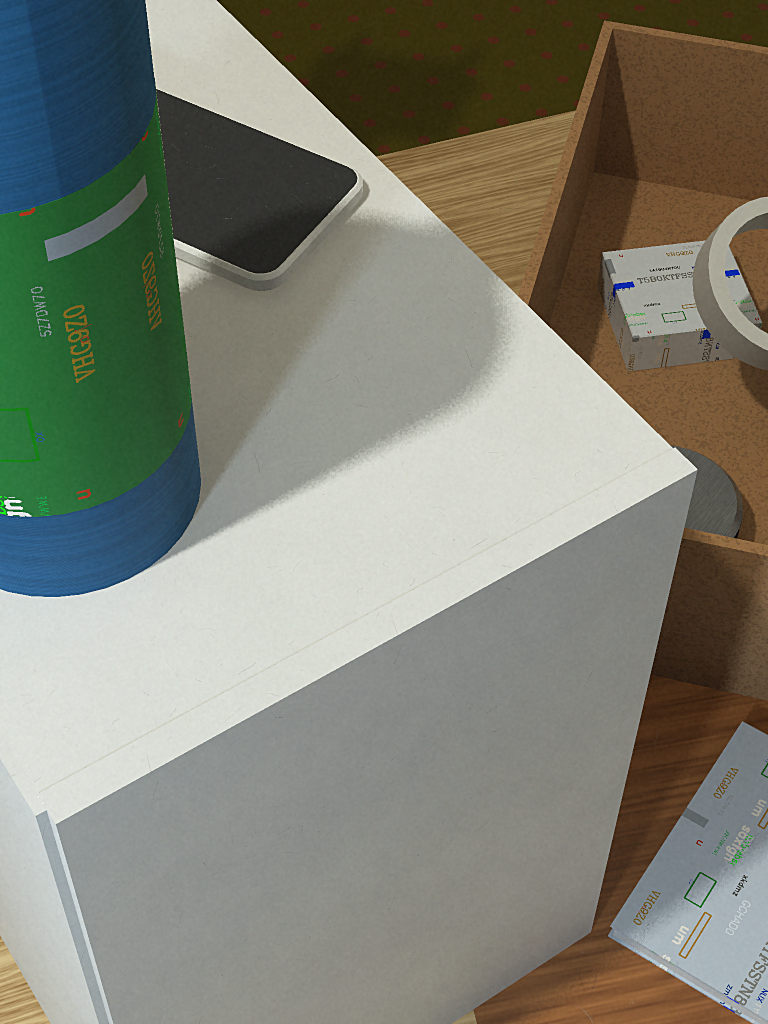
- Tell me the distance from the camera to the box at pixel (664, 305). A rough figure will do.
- About 1.07 m.
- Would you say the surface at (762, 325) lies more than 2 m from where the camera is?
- No.
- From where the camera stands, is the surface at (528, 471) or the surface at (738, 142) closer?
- The surface at (528, 471).
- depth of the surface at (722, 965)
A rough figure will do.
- About 0.82 m.
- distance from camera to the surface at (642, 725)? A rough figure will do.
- About 0.92 m.
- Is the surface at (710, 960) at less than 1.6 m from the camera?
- Yes.
